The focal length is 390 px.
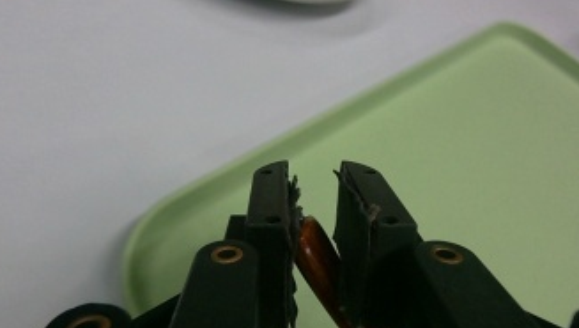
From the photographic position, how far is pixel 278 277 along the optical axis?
78 millimetres

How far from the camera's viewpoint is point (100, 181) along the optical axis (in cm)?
15.4

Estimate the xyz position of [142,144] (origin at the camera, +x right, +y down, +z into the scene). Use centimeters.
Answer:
(-6.6, -0.9, 17.1)

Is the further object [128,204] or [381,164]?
[381,164]

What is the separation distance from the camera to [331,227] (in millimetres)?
167

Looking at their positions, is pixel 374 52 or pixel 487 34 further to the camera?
pixel 487 34

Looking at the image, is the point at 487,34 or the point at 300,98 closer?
the point at 300,98

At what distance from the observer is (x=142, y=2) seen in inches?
9.20

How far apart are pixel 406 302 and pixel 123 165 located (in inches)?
5.12

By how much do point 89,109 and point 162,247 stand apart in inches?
3.19

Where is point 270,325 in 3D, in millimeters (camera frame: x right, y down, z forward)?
(-4, 34, 80)

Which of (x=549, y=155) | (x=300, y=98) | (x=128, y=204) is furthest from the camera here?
(x=549, y=155)

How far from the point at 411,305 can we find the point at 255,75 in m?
0.173

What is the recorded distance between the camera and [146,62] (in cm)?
20.3

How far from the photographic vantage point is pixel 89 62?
0.630ft

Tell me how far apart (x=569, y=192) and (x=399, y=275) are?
21.4 cm

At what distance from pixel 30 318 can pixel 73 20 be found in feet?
0.523

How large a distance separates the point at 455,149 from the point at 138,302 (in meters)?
0.187

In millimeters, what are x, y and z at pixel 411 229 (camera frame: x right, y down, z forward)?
(24, 13, 77)

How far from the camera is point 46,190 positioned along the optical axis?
14.5cm

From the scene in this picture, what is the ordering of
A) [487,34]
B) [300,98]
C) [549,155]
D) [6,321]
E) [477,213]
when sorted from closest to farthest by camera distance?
[6,321], [477,213], [300,98], [549,155], [487,34]

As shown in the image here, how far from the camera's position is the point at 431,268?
0.068 m

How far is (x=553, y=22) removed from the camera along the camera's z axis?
40.7 centimetres
